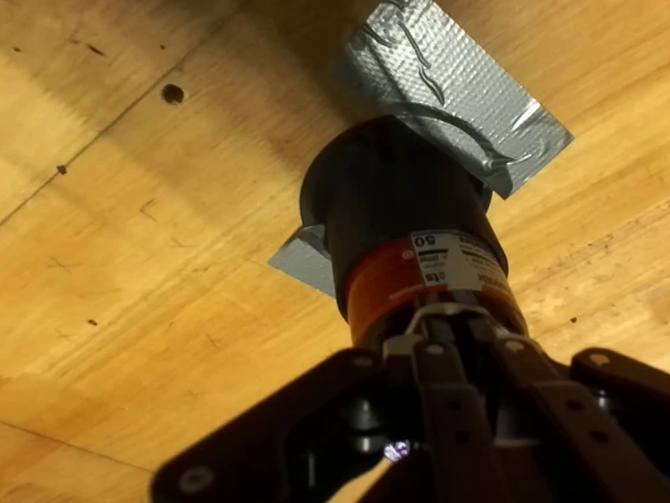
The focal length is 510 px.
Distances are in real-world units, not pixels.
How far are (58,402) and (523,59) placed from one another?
14.99 inches

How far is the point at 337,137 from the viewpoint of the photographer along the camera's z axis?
256 mm

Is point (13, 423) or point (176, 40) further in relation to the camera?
point (13, 423)

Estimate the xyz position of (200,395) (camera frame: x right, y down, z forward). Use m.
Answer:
(-0.102, 0.110, 0.393)

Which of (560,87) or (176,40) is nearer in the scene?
(176,40)

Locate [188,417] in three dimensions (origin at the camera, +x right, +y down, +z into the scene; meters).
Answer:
(-0.116, 0.132, 0.412)

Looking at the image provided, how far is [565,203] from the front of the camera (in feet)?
0.98

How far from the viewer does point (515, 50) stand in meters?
0.23

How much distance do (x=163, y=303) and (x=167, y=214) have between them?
0.07m

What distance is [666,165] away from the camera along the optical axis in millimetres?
285

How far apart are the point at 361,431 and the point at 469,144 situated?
0.19 metres

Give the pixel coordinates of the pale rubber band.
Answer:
(451, 309)

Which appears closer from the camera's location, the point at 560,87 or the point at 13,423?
the point at 560,87

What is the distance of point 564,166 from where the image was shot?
27.9 cm

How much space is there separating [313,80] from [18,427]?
35.5 centimetres

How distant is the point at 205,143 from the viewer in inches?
9.96

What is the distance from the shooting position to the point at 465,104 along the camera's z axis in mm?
249

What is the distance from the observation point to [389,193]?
0.23 metres
